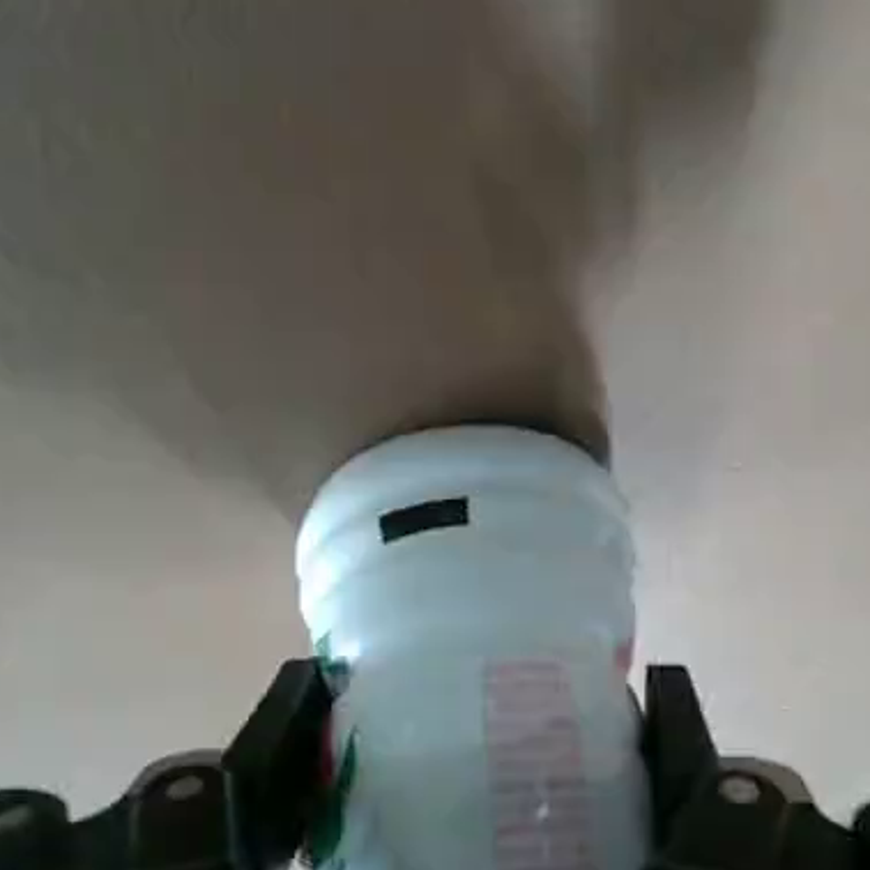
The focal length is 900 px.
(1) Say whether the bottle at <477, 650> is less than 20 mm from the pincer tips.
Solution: No
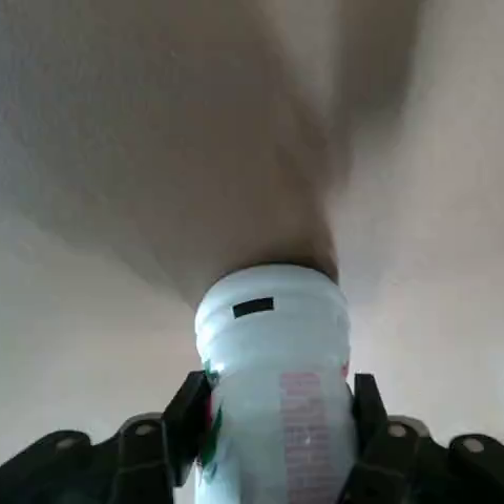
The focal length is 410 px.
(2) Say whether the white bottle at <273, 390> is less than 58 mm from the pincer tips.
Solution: Yes
